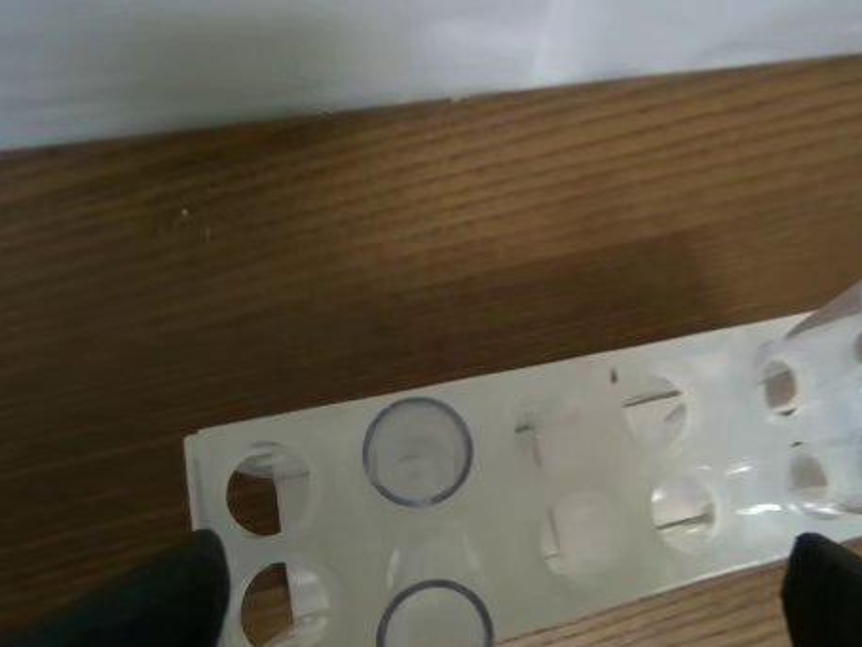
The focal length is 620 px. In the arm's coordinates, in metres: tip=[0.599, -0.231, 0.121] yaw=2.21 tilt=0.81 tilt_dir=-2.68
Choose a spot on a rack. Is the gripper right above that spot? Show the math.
Rack: pixel (572, 501)
Where the gripper would land: (480, 564)
Error right in the picture ~ 0.020 m
Error up in the picture ~ 0.014 m
Picture right, in the arm's axes = (cos(yaw), sin(yaw)) = (cos(2.21), sin(2.21)) = (-0.597, 0.803)
Picture up, in the arm's axes = (-sin(yaw), cos(yaw)) = (-0.803, -0.597)
Move = error right * picture right + error up * picture up = 0.020 * (-0.597, 0.803) + 0.014 * (-0.803, -0.597) = (-0.023, 0.008) m
Target = tip + move = (0.599, -0.231) + (-0.023, 0.008) = (0.576, -0.223) m
Length of the move = sqrt((-0.023)**2 + 0.008**2) = 0.024 m
Lined up (within 0.02 m)? 0.024 >= 0.02, so no
